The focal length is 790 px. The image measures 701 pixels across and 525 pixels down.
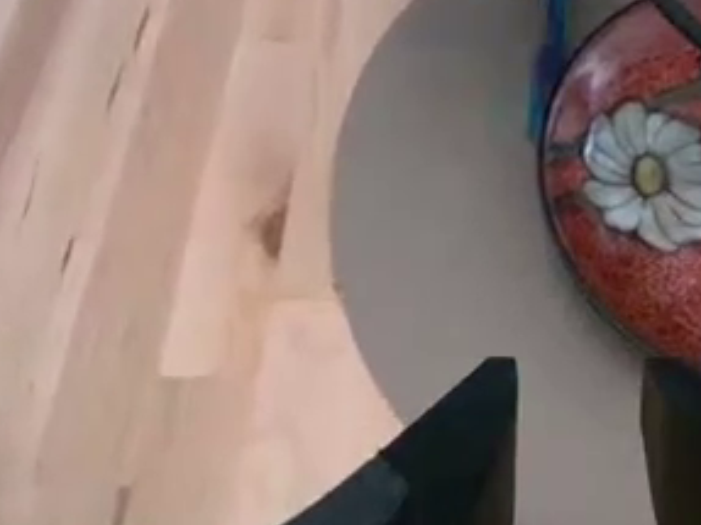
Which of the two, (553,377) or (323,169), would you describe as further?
(323,169)

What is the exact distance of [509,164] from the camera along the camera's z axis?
0.362m

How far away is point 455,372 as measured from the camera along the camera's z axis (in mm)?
326

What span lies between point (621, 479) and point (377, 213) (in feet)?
0.522

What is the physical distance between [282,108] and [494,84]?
0.106 m

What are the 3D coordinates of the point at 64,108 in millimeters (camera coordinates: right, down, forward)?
(-141, -78, 438)

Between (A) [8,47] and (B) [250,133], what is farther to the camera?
(A) [8,47]

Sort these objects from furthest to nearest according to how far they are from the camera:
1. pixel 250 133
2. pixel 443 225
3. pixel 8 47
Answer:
pixel 8 47 > pixel 250 133 > pixel 443 225

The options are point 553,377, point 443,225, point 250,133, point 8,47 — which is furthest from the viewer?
point 8,47

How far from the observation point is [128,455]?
13.66 inches

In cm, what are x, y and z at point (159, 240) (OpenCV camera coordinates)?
(-8.5, -1.0, 38.9)

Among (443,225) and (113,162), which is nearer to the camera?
(443,225)

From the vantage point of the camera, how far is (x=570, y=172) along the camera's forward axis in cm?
33.2

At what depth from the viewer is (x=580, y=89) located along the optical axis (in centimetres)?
33.8

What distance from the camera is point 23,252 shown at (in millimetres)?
404

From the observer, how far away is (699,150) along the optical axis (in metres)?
0.329

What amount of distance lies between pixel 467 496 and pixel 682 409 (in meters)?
0.032

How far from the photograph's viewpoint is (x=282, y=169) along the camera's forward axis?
0.391 m

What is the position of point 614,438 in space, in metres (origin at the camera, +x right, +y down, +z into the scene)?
(0.103, 0.070, 0.299)

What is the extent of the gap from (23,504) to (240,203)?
0.499 ft

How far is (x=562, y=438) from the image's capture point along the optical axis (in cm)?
30.4

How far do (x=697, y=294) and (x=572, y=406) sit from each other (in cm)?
6.8
